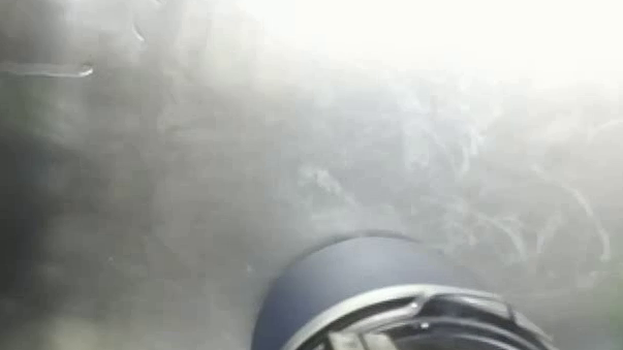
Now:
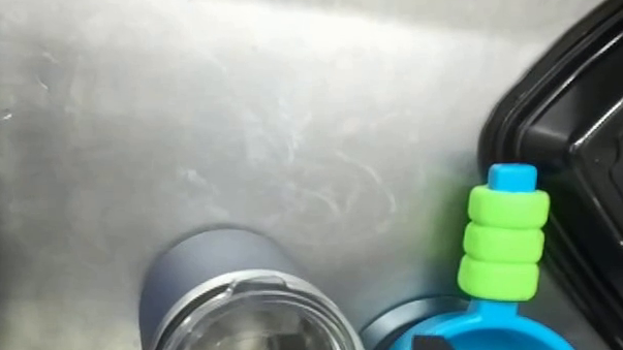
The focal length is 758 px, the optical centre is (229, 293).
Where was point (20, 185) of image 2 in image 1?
[90, 166]
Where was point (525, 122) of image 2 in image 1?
out of view
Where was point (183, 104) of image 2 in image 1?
[322, 78]
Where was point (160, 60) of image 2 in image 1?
[298, 13]
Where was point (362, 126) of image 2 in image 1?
[574, 132]
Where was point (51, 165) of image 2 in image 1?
[134, 144]
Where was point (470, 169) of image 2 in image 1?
out of view
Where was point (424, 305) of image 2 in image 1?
out of view
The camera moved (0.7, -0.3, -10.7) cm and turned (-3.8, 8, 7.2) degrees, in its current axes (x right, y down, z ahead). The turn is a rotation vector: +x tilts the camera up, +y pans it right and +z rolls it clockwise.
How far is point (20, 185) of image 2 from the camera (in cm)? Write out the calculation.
In image 1: (90, 166)
Lens distortion: small
Corrected for the turn = (90, 166) rotated by (3.8, -8, -7.2) degrees = (-45, 134)
Shift in x = -45 − 20 = -65 px
Pixels from centre = -45 − 229 = -274 px
Depth = (focal length × move right − pixels from centre × move ahead) / shift = (758 × 0.7 − (-274) × (-10.7)) / (-65) = (530.6 − 2931.8) / (-65) = -2401.2 / (-65) = 36.9 cm
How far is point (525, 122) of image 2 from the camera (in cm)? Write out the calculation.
In image 1: out of view, so can't triangulate
Depth ≈ 37.3 cm
